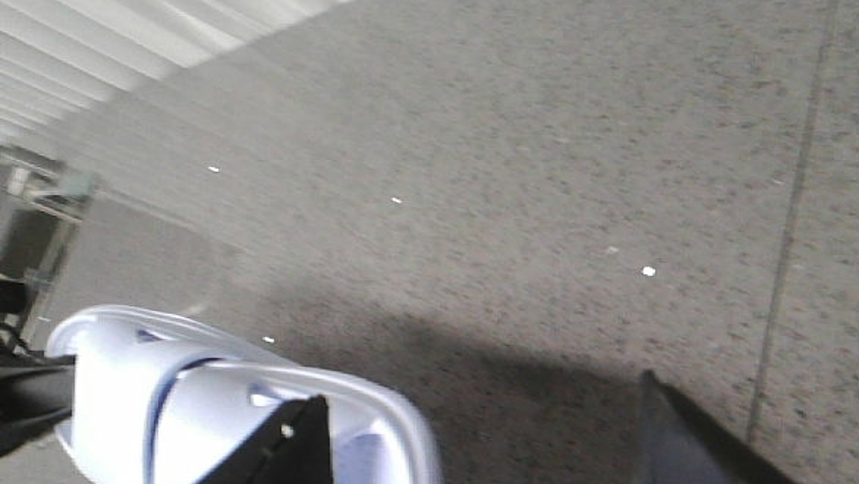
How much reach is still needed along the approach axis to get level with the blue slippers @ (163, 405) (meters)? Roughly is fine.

about 0.17 meters

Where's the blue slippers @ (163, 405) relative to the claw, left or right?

left

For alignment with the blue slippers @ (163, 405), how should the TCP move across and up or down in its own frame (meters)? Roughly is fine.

left 0.13 meters and down 0.10 meters

